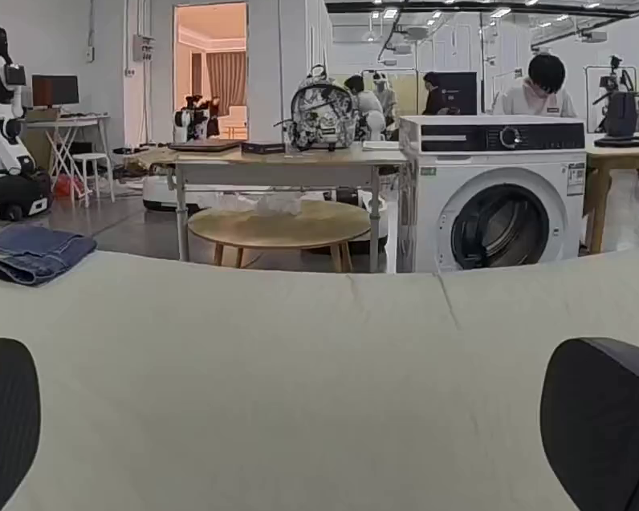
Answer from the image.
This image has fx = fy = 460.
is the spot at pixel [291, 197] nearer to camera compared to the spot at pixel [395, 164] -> no
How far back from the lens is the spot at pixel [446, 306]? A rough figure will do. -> 0.8 m
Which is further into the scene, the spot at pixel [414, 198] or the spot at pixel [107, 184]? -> the spot at pixel [107, 184]
